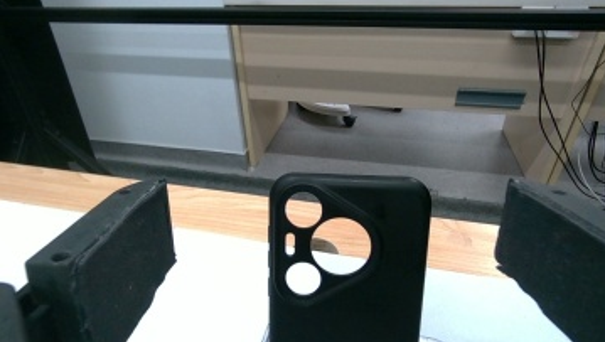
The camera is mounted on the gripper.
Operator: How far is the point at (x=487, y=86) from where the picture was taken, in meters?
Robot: 1.229
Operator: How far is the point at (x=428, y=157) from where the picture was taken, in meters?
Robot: 1.684
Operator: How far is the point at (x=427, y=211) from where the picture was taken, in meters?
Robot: 0.172
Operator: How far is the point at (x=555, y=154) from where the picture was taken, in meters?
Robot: 1.309
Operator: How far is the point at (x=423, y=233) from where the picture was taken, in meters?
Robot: 0.174
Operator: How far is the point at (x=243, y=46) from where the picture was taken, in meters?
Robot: 1.353
